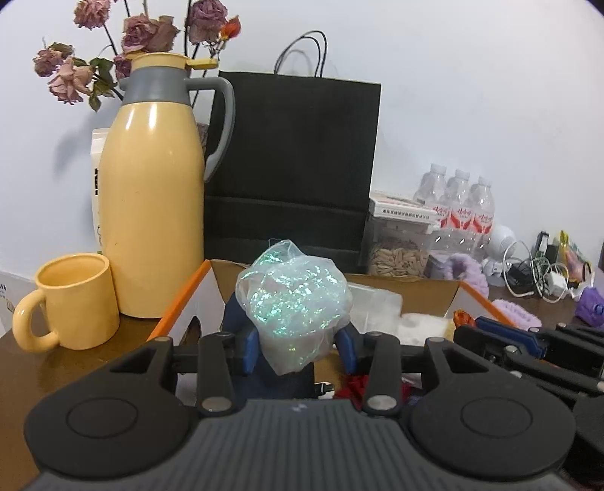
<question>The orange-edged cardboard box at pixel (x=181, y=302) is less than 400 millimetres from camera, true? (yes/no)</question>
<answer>yes</answer>
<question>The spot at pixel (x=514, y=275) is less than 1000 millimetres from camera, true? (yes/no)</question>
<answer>yes</answer>
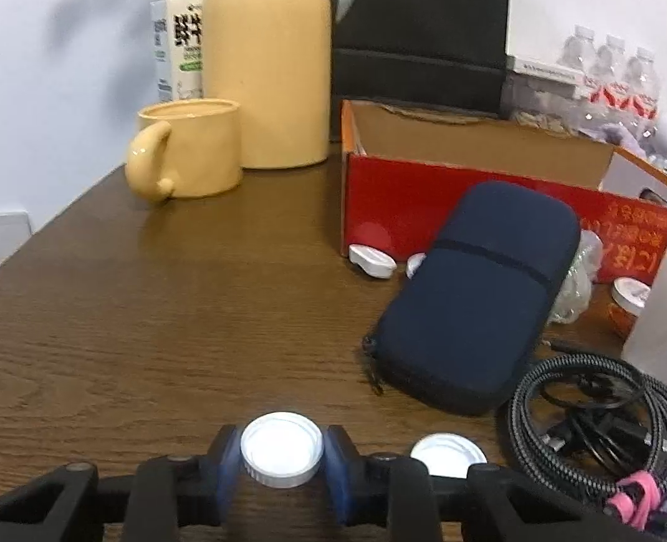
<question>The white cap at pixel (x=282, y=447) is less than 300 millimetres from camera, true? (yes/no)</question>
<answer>yes</answer>
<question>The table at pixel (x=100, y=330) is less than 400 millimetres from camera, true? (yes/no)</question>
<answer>yes</answer>
